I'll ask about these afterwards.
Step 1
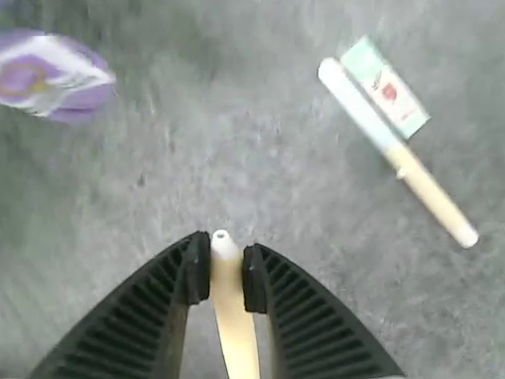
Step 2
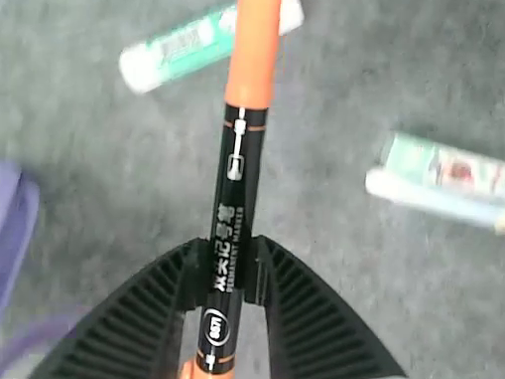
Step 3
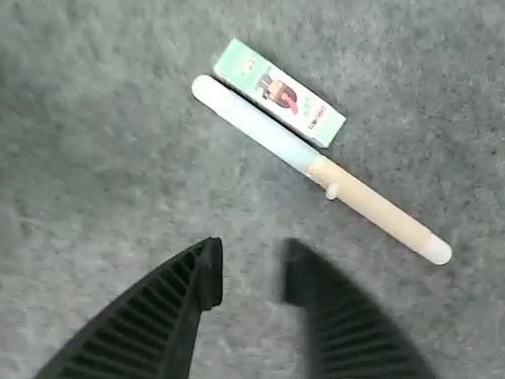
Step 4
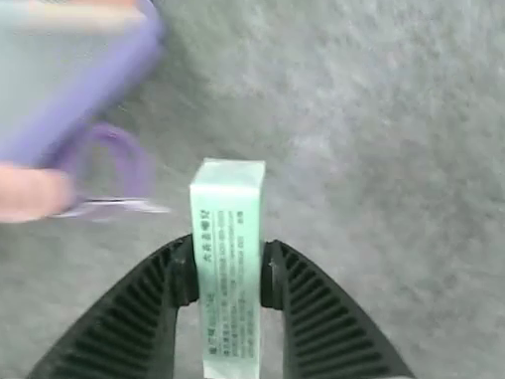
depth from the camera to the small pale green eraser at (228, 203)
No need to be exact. 104 millimetres
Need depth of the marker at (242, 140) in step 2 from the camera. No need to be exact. 121 millimetres
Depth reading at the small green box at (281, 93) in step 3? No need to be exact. 197 millimetres
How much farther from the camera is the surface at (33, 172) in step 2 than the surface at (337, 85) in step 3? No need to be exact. 32 millimetres
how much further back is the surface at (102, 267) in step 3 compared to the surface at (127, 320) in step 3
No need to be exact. 104 millimetres
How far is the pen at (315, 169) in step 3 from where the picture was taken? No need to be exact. 203 millimetres
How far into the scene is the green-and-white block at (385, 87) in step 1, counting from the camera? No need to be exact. 257 millimetres
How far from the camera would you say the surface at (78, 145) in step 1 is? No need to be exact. 256 millimetres
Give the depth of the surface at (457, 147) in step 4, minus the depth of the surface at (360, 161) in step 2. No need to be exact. 78 millimetres
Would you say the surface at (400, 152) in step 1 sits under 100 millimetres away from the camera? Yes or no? No
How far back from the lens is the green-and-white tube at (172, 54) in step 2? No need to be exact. 212 millimetres
